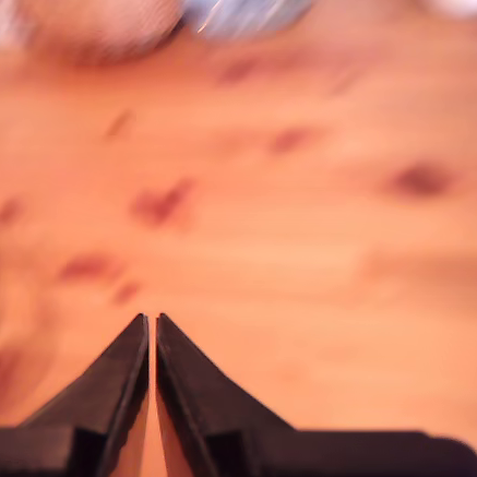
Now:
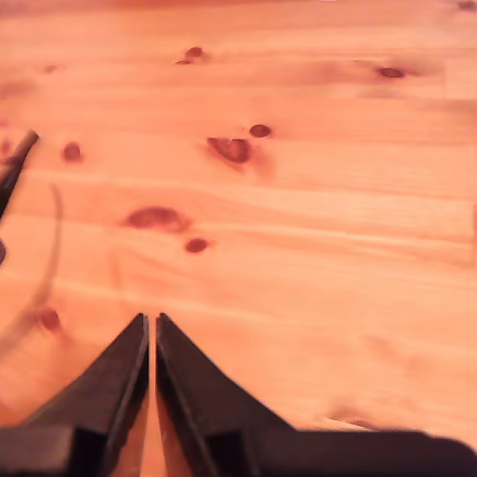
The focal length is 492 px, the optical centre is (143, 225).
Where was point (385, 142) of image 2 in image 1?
[284, 196]
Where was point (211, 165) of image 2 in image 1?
[137, 221]
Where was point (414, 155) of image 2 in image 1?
[308, 206]
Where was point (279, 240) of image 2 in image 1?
[200, 284]
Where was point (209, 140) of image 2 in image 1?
[134, 199]
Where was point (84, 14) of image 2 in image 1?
[17, 92]
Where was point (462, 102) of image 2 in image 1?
[344, 161]
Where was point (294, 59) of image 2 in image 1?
[205, 129]
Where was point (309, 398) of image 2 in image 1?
hidden
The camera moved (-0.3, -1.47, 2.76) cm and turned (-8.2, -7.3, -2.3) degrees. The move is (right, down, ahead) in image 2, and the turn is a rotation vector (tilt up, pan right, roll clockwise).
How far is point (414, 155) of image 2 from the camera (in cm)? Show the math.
In image 1: (308, 206)
Lens distortion: small
Corrected for the turn = (308, 206) rotated by (8.2, 7.3, 2.3) degrees = (387, 140)
Disparity in x = 387 - 414 = -27 px
Pixels from centre = 387 - 143 = 244 px
Depth = (focal length × move right - pixels from centre × move ahead) / disparity = (492 × (-0.3) - 244 × 2.76) / (-27) = (-147.6 - 673.44) / (-27) = -821.04 / (-27) = 30.4 cm
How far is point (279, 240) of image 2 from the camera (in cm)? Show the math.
In image 1: (200, 284)
Lens distortion: small
Corrected for the turn = (200, 284) rotated by (8.2, 7.3, 2.3) degrees = (263, 217)
Disparity in y = 217 - 240 = -23 px
Pixels from centre = 217 - 225 = -8 px
Depth = (focal length × move down - pixels from centre × move ahead) / disparity = (492 × (-1.47) - (-8) × 2.76) / (-23) = (-723.24 - (-22.08)) / (-23) = -701.16 / (-23) = 30.5 cm
